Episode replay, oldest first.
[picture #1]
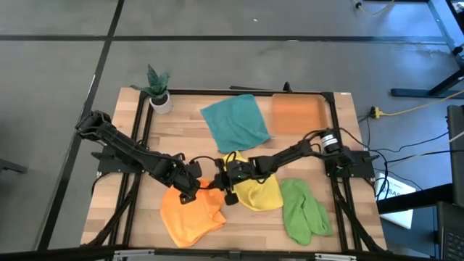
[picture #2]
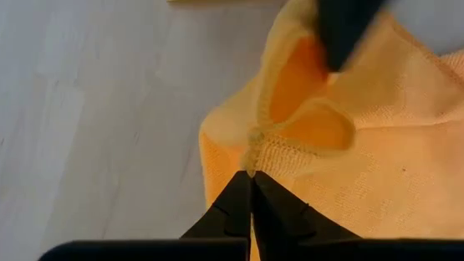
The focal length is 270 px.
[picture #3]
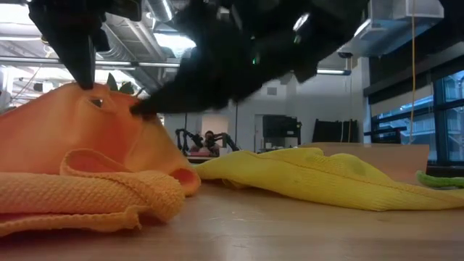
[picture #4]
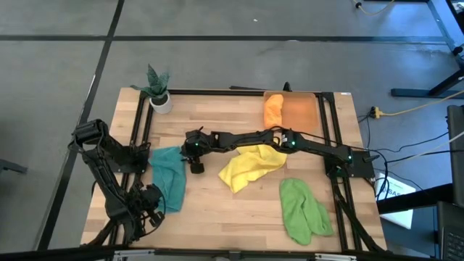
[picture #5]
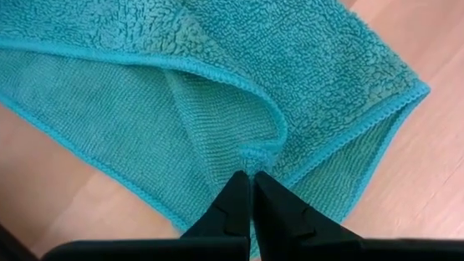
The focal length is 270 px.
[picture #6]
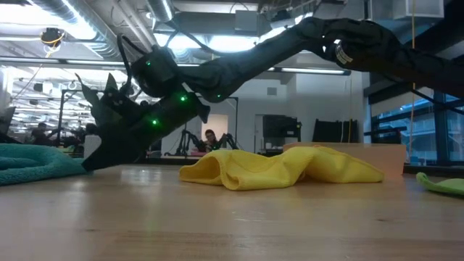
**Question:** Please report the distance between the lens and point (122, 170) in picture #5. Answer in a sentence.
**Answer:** The photo places point (122, 170) in picture #5 at a depth of 0.13 m.

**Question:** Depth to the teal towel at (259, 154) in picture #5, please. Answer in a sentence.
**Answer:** From the lens, the teal towel at (259, 154) in picture #5 is about 0.13 m away.

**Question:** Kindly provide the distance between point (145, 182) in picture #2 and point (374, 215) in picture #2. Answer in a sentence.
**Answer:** Measured in 3D, the distance from point (145, 182) in picture #2 to point (374, 215) in picture #2 is 0.18 m.

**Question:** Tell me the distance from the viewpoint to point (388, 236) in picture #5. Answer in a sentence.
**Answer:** Point (388, 236) in picture #5 sits 0.14 m from the camera.

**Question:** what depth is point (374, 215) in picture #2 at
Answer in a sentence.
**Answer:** Relative to the camera, point (374, 215) in picture #2 sits at a depth of 0.20 m.

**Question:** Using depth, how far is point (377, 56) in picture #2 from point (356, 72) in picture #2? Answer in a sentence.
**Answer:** The real-world distance between point (377, 56) in picture #2 and point (356, 72) in picture #2 is approximately 0.02 m.

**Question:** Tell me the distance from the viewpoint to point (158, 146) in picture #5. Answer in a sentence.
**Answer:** The distance from the camera to point (158, 146) in picture #5 comes out to 0.13 m.

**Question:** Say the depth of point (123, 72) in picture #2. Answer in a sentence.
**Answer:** Relative to the camera, point (123, 72) in picture #2 sits at a depth of 0.21 m.

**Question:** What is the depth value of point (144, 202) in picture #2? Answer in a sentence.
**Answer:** Looking through the camera, point (144, 202) in picture #2 is about 0.21 m away.

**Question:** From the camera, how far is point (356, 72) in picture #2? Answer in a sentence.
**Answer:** The depth of point (356, 72) in picture #2 is 0.20 m.

